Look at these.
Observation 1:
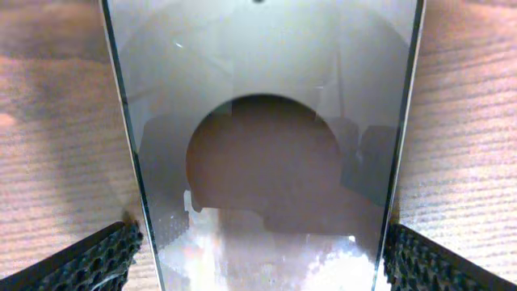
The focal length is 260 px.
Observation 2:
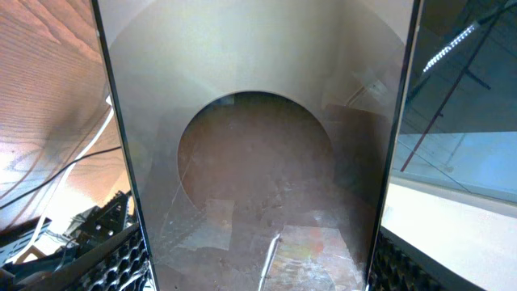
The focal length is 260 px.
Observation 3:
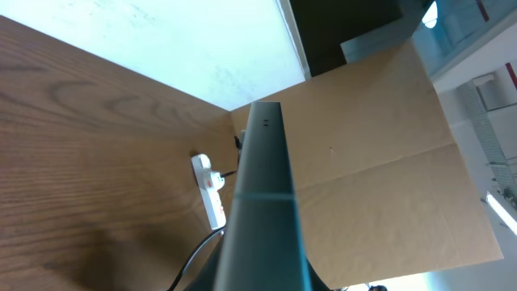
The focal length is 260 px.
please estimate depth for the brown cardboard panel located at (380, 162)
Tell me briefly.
I'd say 0.974 m.
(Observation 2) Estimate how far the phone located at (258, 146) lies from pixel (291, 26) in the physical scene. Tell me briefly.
The distance is about 0.032 m.
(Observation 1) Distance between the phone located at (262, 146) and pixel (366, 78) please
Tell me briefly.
It's about 0.033 m.
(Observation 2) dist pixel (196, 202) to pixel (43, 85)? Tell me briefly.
Estimated: 0.434 m.
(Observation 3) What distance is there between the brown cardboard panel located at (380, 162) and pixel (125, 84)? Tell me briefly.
I get 0.865 m.
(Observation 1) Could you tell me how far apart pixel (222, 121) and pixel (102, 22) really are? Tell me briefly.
My estimate is 0.044 m.
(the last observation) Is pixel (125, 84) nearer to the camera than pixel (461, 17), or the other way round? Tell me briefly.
Going with pixel (125, 84).
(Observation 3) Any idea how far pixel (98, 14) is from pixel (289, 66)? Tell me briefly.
About 0.587 m apart.
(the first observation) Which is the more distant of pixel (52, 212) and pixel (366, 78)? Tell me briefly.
The more distant is pixel (52, 212).
